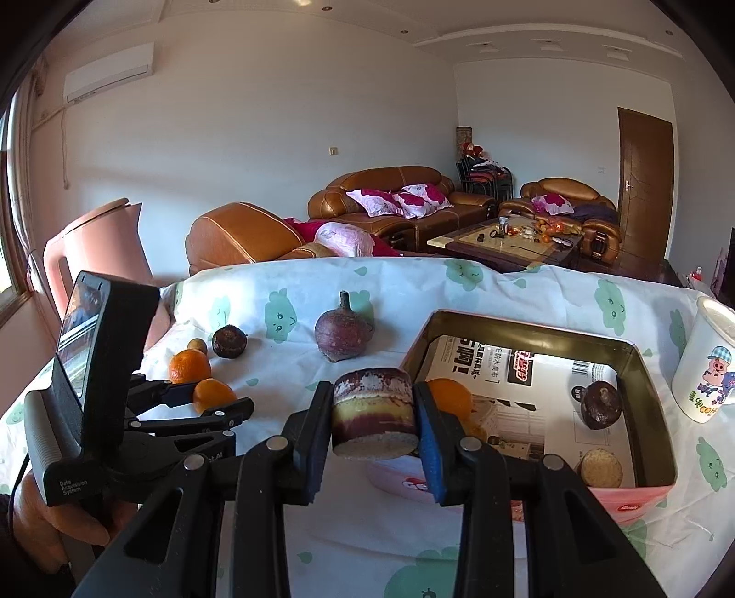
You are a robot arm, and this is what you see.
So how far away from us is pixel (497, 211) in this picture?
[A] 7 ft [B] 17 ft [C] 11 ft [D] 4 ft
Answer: [C] 11 ft
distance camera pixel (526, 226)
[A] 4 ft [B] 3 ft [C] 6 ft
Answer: [C] 6 ft
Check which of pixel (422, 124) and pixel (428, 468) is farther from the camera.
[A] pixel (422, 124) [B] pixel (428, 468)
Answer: [A] pixel (422, 124)
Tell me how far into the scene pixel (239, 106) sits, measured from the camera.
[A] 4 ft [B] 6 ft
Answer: [B] 6 ft
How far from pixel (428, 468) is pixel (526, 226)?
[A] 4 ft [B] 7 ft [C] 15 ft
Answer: [B] 7 ft
